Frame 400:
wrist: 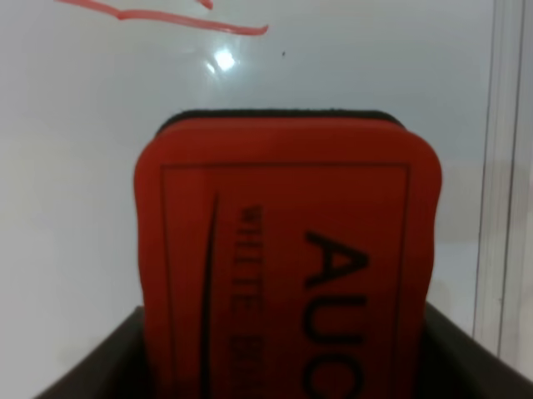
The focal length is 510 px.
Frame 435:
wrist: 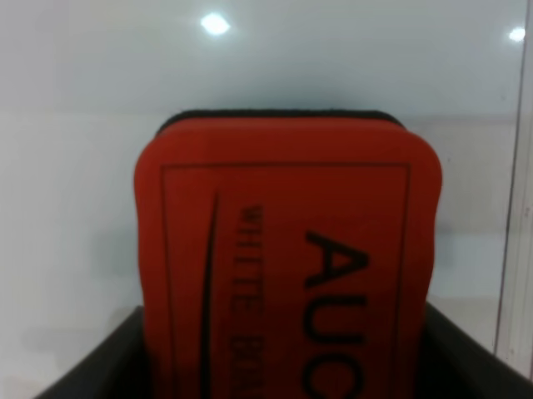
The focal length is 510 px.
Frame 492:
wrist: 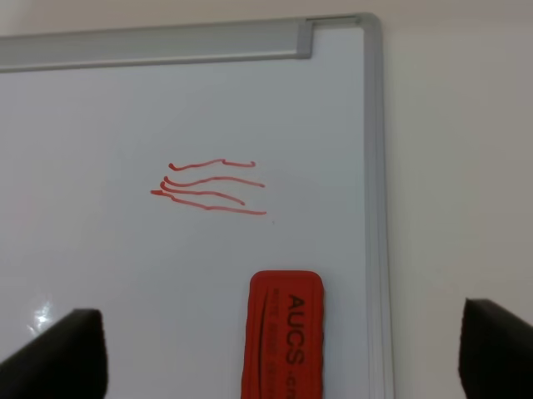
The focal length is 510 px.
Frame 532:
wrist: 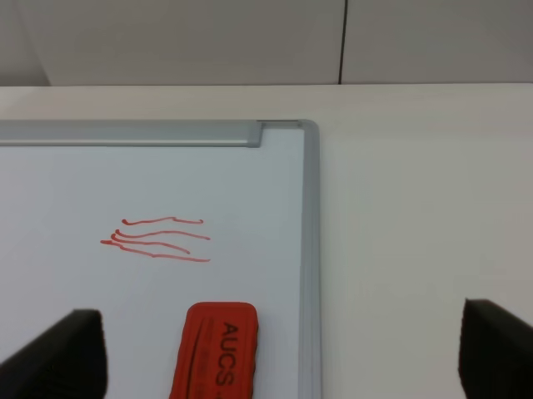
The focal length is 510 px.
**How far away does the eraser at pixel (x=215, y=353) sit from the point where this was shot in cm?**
38.5 centimeters

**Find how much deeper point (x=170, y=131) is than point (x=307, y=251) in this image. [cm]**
13.3 centimeters

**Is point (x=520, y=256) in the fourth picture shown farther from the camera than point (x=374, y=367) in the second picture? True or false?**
true

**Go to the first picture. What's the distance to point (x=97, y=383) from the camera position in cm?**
8.5 centimeters

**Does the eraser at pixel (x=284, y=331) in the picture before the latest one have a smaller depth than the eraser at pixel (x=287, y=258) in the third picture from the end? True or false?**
false

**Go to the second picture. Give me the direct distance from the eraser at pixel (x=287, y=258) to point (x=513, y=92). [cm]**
9.6 centimeters

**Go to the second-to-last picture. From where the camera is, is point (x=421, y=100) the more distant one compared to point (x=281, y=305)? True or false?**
true

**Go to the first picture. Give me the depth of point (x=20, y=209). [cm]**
21.5 centimeters

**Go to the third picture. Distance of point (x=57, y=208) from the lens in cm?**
48.3 centimeters

